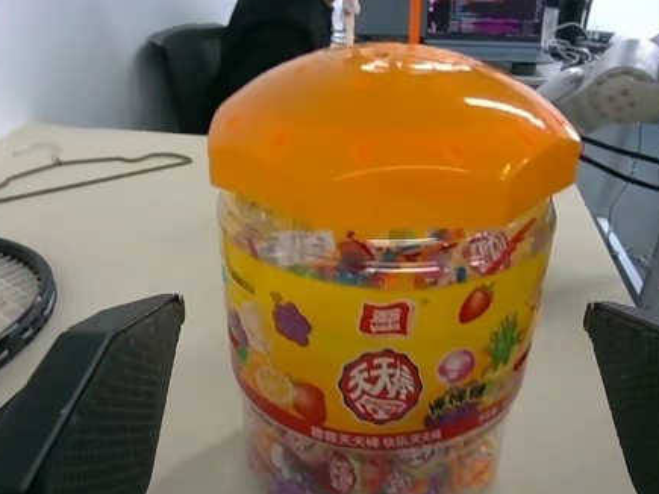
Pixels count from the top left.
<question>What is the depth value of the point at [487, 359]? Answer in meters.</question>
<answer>0.196</answer>
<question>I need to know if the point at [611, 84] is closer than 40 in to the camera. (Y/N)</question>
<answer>Y</answer>
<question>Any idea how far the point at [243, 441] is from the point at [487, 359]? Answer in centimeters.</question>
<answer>15.1</answer>
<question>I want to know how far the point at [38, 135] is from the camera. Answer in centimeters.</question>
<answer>79.2</answer>
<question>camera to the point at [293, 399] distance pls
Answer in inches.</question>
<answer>7.9</answer>
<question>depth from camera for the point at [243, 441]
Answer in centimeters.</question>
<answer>29.6</answer>
